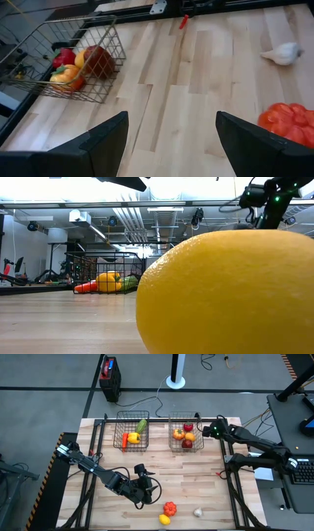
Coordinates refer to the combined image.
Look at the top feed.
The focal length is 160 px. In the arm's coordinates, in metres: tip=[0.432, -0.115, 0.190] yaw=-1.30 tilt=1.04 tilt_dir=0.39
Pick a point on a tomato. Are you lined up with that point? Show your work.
Tomato: at (289, 122)
Going straight down, the gripper lands at: (190, 174)
Offset right in the picture ≈ 0.144 m
Offset up in the picture ≈ 0.045 m
Picture right, in the arm's axes = (cos(yaw), sin(yaw)) = (cos(-1.30), sin(-1.30)) = (0.267, -0.964)
Picture up, in the arm's axes = (-sin(yaw), cos(yaw)) = (0.964, 0.267)
Move = offset right × picture right + offset up × picture up = 0.144 × (0.267, -0.964) + 0.045 × (0.964, 0.267) = (0.082, -0.127) m
Target = tip + move = (0.432, -0.115) + (0.082, -0.127) = (0.514, -0.242) m
Length of the move = √(0.082² + (-0.127)²) = 0.151 m
Lined up (within 0.02 m)? 0.151 ≥ 0.02, so no
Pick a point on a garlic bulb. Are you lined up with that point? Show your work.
Garlic bulb: at (281, 53)
Going straight down, the gripper lands at: (190, 174)
Offset right in the picture ≈ 0.213 m
Offset up in the picture ≈ 0.204 m
Picture right, in the arm's axes = (cos(yaw), sin(yaw)) = (cos(-1.30), sin(-1.30)) = (0.267, -0.964)
Picture up, in the arm's axes = (-sin(yaw), cos(yaw)) = (0.964, 0.267)
Move = offset right × picture right + offset up × picture up = 0.213 × (0.267, -0.964) + 0.204 × (0.964, 0.267) = (0.254, -0.151) m
Target = tip + move = (0.432, -0.115) + (0.254, -0.151) = (0.686, -0.266) m
Length of the move = √(0.254² + (-0.151)²) = 0.295 m
Lined up (within 0.02 m)? 0.295 ≥ 0.02, so no
